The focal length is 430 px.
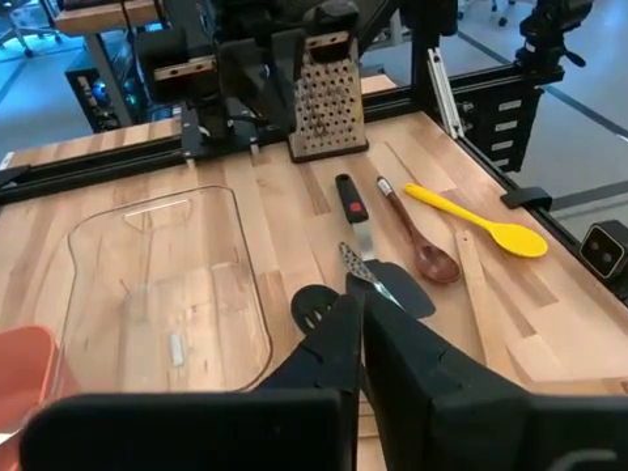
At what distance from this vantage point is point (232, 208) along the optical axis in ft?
1.98

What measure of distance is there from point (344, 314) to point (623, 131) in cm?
258.7

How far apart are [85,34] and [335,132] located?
149.2 cm

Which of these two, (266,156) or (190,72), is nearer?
(190,72)

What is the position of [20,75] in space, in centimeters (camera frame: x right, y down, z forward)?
(-262.9, -143.5, 383.1)

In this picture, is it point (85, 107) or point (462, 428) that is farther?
point (85, 107)

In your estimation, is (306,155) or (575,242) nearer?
(575,242)

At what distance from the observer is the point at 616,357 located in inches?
14.54

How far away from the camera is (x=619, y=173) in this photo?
184.6 centimetres

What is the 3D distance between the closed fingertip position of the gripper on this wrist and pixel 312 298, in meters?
0.34

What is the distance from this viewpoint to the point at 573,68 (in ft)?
8.77

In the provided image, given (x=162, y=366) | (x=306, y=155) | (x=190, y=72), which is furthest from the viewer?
(x=306, y=155)

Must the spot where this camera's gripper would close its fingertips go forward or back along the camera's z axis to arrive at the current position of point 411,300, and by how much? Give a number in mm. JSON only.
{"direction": "forward", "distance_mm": 288}

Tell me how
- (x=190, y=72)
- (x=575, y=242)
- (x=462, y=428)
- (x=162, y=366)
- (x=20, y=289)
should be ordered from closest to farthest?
(x=462, y=428) → (x=190, y=72) → (x=162, y=366) → (x=575, y=242) → (x=20, y=289)

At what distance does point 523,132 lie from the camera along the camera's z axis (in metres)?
0.82

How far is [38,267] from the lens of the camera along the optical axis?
1.829 feet

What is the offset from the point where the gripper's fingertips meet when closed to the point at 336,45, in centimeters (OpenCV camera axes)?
(0.8, -19.5, 28.1)

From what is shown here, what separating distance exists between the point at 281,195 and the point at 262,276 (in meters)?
0.16

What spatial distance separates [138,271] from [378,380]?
50.1 cm

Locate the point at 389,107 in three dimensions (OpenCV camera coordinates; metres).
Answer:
(0.132, -0.224, 0.742)

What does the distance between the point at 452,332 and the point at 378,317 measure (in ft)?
1.16

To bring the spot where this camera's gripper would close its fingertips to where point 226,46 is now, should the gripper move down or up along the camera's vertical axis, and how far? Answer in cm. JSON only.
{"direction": "up", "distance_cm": 16.3}

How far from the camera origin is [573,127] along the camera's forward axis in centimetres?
216.9

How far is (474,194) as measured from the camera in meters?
0.56

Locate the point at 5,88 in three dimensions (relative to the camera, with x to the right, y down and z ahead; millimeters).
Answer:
(-2627, -1255, 3650)

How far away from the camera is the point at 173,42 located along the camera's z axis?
0.32m

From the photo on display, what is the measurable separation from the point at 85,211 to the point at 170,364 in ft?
1.11
